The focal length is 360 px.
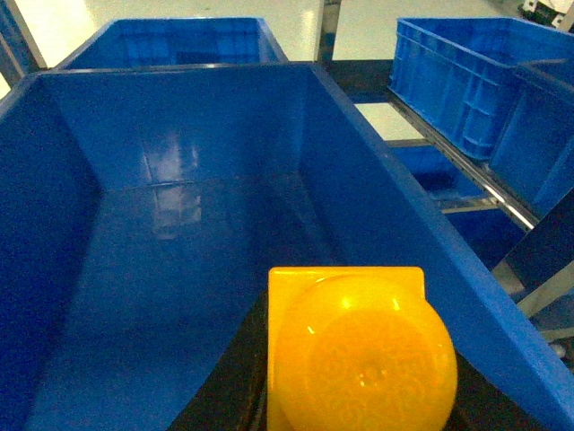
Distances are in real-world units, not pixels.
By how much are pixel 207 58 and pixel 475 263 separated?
2.702ft

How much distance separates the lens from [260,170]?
568mm

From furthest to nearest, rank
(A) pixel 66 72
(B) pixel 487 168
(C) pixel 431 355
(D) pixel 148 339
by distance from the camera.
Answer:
(B) pixel 487 168 > (A) pixel 66 72 > (D) pixel 148 339 > (C) pixel 431 355

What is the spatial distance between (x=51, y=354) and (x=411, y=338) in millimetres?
392

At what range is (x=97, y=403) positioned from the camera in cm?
31.4

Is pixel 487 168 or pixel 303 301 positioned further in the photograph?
pixel 487 168

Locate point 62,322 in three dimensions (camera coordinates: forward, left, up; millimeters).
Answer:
(371, 235, -102)

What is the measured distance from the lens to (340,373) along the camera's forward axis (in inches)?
2.40

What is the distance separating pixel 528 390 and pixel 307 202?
1.259 feet

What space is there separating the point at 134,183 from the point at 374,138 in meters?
0.371

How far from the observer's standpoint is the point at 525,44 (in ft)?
2.896

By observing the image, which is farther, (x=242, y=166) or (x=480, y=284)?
(x=242, y=166)

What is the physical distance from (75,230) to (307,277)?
451 mm

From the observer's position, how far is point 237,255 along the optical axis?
448 mm

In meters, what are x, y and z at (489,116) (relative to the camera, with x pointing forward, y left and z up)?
(0.601, -0.331, 0.180)

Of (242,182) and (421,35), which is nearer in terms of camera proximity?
(242,182)

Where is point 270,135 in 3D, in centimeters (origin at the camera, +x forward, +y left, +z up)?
(53.5, 3.2, 13.0)

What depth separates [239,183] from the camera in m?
0.556

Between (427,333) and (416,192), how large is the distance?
225 mm

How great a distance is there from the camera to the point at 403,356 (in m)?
0.062

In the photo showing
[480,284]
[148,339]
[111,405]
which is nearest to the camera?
[480,284]

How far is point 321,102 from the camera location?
17.35 inches

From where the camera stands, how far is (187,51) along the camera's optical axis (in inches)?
33.17
